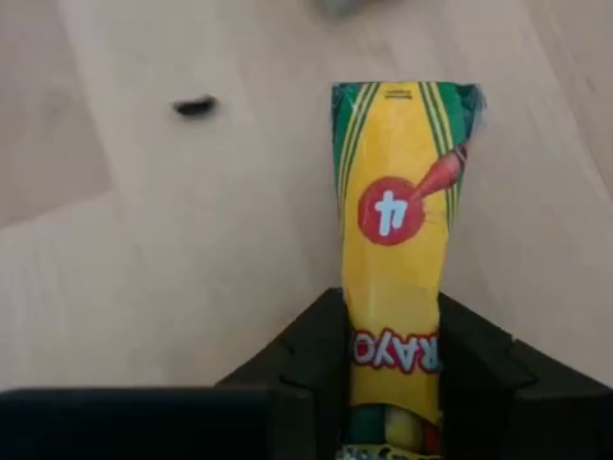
Input: Where along the depth axis is pixel (x=231, y=363), counting from the camera?
A. 8.4 cm
B. 11.7 cm
Output: B. 11.7 cm
Input: Between pixel (x=28, y=180) and pixel (x=73, y=35), what's the distance?
A. 8.7 cm
B. 4.9 cm
C. 2.8 cm
Output: B. 4.9 cm
Input: What's the extra depth of pixel (x=196, y=266) beyond pixel (x=385, y=427)?
A. 7.8 cm
B. 4.4 cm
Output: B. 4.4 cm
Input: I need to know if pixel (x=73, y=35) is closer than 30 cm to the camera.
A. No
B. Yes
Output: B. Yes
Input: How far away does pixel (x=28, y=180) sit from the point where this was shot?
A. 8.5 cm
B. 19.8 cm
C. 12.9 cm
Output: C. 12.9 cm
Input: Is pixel (x=141, y=372) in excess of 30 cm from the lens?
A. Yes
B. No
Output: B. No
